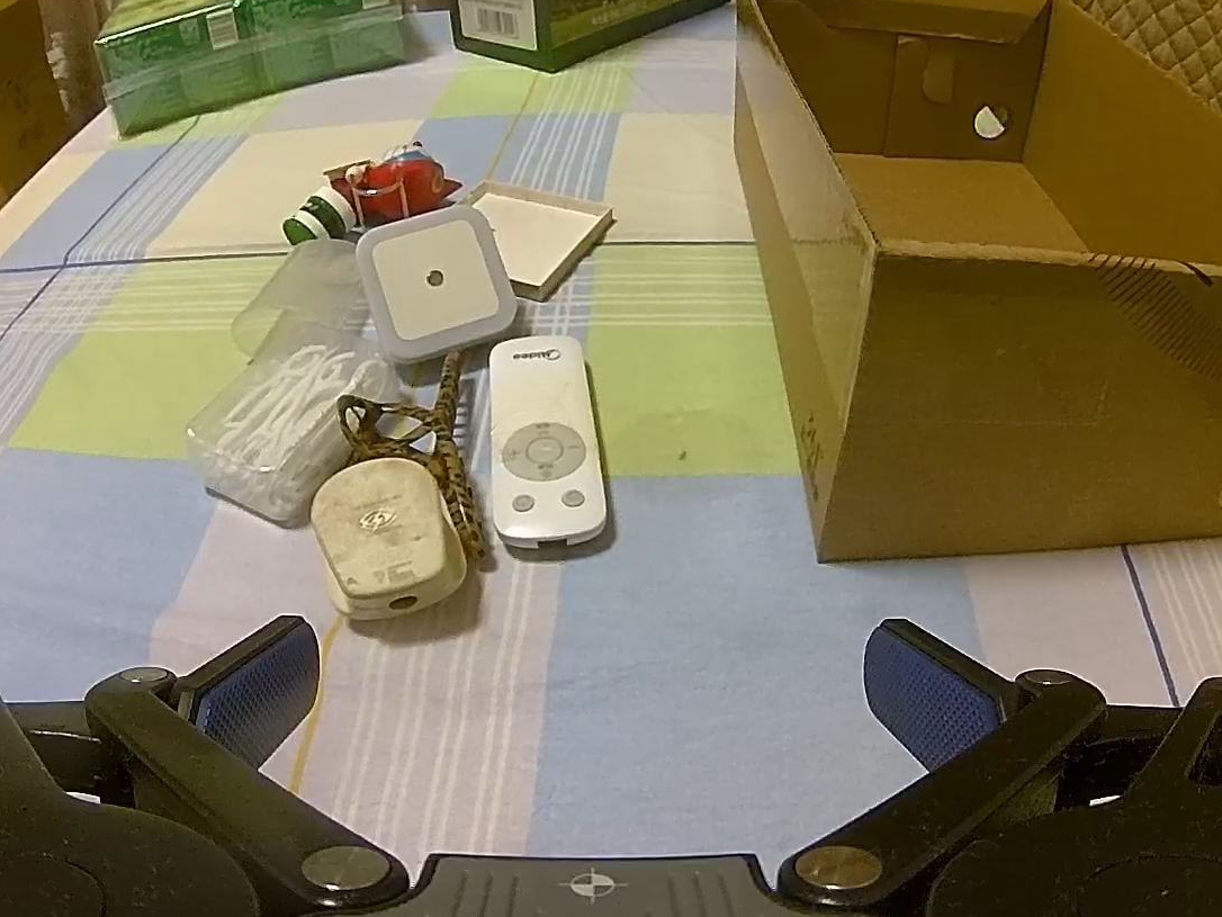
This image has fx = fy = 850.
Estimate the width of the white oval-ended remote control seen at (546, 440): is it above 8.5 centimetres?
No

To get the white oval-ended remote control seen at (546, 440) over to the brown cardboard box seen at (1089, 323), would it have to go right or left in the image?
Right

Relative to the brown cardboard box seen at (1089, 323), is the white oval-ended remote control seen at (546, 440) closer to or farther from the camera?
Farther

